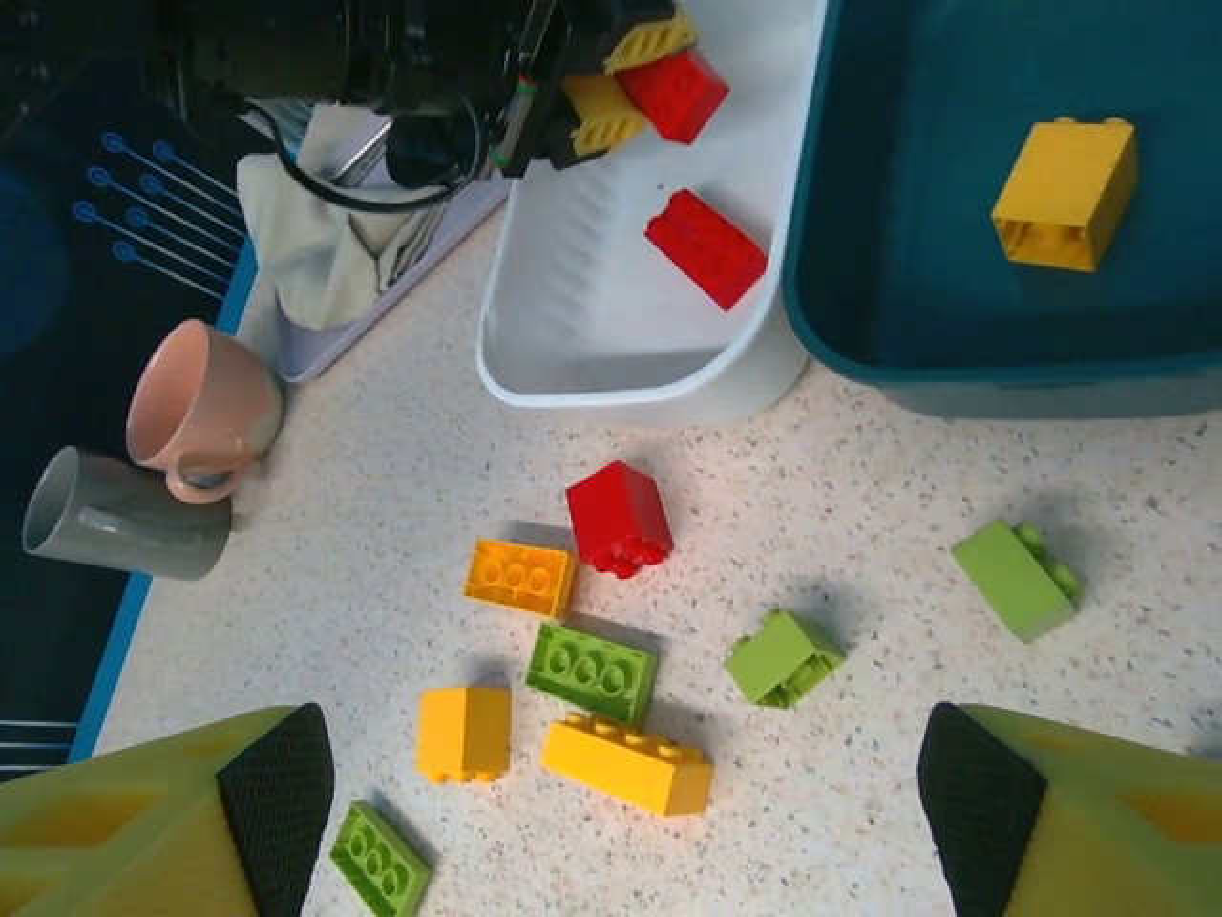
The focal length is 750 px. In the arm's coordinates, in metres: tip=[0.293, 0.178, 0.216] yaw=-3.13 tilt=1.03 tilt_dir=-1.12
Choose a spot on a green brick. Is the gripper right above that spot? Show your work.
Green brick: at (604, 677)
Where the gripper would land: (979, 779)
Gap right in the image ≈ -0.143 m
Gap up in the image ≈ 0.045 m
Image right, in the arm's axes = (cos(yaw), sin(yaw)) = (cos(-3.13), sin(-3.13)) = (-1.000, -0.012)
Image up, in the arm's axes = (-sin(yaw), cos(yaw)) = (0.012, -1.000)
Move = gap right × image right + gap up × image up = -0.143 × (-1.000, -0.012) + 0.045 × (0.012, -1.000) = (0.144, -0.043) m
New position = tip + move = (0.293, 0.178) + (0.144, -0.043) = (0.437, 0.135) m
Length of the move = √(0.144² + (-0.043)²) = 0.150 m
Lined up (within 0.02 m)? 0.150 ≥ 0.02, so no
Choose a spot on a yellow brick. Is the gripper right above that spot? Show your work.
Yellow brick: at (646, 772)
Where the gripper would land: (979, 779)
Gap right in the image ≈ -0.111 m
Gap up in the image ≈ 0.004 m
Image right, in the arm's axes = (cos(yaw), sin(yaw)) = (cos(-3.13), sin(-3.13)) = (-1.000, -0.012)
Image up, in the arm's axes = (-sin(yaw), cos(yaw)) = (0.012, -1.000)
Move = gap right × image right + gap up × image up = -0.111 × (-1.000, -0.012) + 0.004 × (0.012, -1.000) = (0.111, -0.003) m
New position = tip + move = (0.293, 0.178) + (0.111, -0.003) = (0.404, 0.175) m
Length of the move = √(0.111² + (-0.003)²) = 0.111 m
Lined up (within 0.02 m)? 0.111 ≥ 0.02, so no
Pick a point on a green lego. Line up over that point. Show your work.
Green lego: at (1033, 591)
Where the gripper would land: (979, 779)
Gap right in the image ≈ 0.033 m
Gap up in the image ≈ 0.051 m
Image right, in the arm's axes = (cos(yaw), sin(yaw)) = (cos(-3.13), sin(-3.13)) = (-1.000, -0.012)
Image up, in the arm's axes = (-sin(yaw), cos(yaw)) = (0.012, -1.000)
Move = gap right × image right + gap up × image up = 0.033 × (-1.000, -0.012) + 0.051 × (0.012, -1.000) = (-0.032, -0.051) m
New position = tip + move = (0.293, 0.178) + (-0.032, -0.051) = (0.261, 0.127) m
Length of the move = √((-0.032)² + (-0.051)²) = 0.060 m
Lined up already (within 0.02 m)? 0.060 ≥ 0.02, so no
